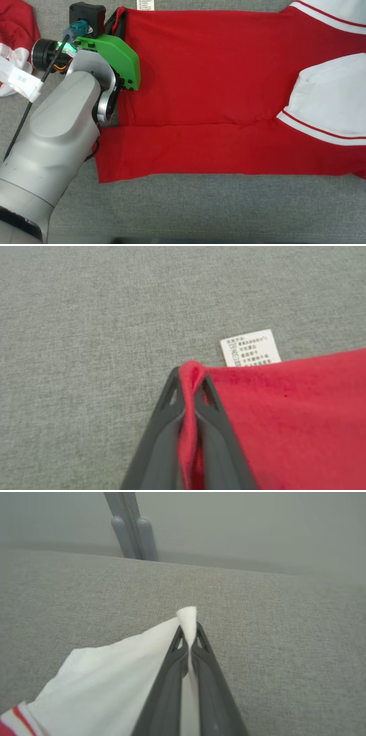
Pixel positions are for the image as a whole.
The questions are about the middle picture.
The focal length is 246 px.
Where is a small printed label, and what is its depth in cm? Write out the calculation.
Pixel: (250, 348)
Endpoints: (223, 356), (276, 345)
Apparent size = sqrt((276 - 223)^2 + (356 - 345)^2) = 54 px
Real size: about 2.6 cm
Depth = focal length * real size / apparent size = 246 * 2.6 / 54 = 11.8 cm
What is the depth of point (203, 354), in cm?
11.9
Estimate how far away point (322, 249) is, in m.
0.161
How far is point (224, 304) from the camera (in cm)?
13.6
